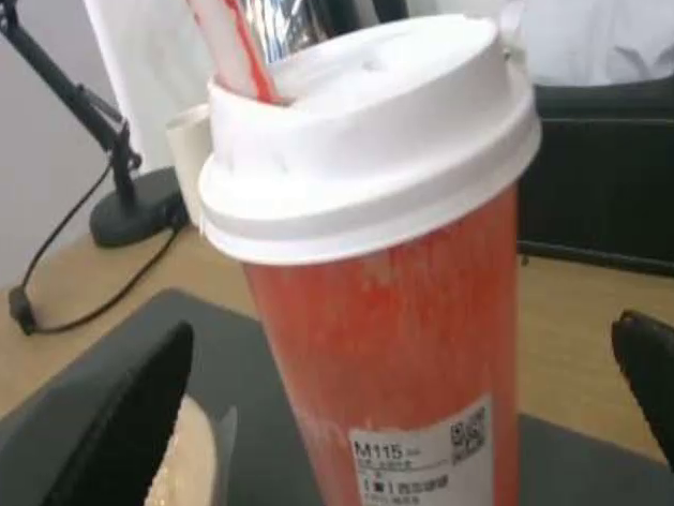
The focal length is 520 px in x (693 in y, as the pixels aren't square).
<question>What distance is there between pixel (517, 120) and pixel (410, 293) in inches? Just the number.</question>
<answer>1.5</answer>
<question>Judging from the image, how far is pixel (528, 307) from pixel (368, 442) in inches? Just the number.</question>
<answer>11.0</answer>
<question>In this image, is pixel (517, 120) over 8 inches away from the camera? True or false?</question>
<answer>False</answer>
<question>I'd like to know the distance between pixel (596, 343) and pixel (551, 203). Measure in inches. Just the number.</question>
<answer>3.9</answer>
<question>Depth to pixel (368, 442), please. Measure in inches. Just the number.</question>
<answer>5.2</answer>
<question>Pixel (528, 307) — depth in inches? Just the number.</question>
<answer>14.8</answer>
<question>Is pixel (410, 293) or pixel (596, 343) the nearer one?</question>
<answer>pixel (410, 293)</answer>
